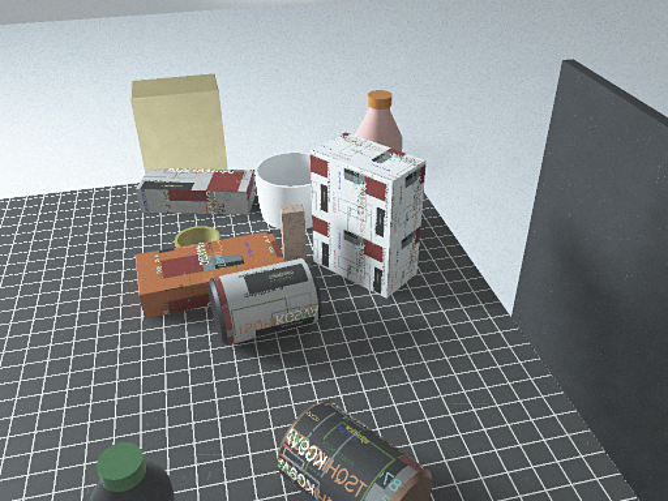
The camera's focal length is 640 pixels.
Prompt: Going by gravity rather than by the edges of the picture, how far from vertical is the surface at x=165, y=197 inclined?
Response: Approx. 0°

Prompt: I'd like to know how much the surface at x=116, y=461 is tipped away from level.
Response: Approx. 0°

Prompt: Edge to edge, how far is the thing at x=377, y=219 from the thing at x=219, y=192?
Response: Approx. 6 inches

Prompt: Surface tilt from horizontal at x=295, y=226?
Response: Approx. 90°

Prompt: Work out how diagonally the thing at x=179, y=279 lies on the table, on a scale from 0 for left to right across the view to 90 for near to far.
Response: Approx. 17°

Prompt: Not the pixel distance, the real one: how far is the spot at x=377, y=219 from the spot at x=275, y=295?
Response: Approx. 6 inches

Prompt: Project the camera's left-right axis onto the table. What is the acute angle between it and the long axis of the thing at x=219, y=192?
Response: Approx. 4°

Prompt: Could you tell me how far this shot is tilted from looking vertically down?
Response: Approx. 55°

